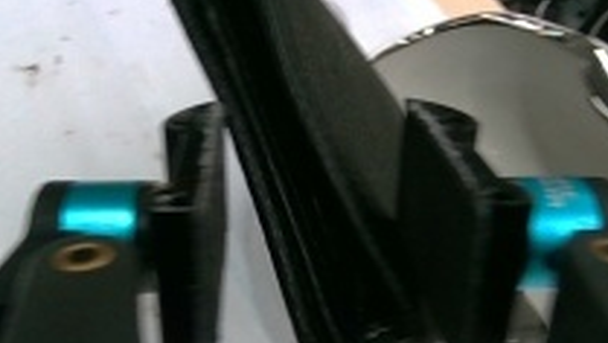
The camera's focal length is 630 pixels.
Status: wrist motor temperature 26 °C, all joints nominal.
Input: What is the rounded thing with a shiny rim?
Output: A grey, round, dish-like object
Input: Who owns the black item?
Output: Can't tell from the photo
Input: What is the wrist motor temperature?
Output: 26 °C
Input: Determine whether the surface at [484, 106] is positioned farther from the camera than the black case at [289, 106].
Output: Yes.
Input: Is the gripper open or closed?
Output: Open, around a black object
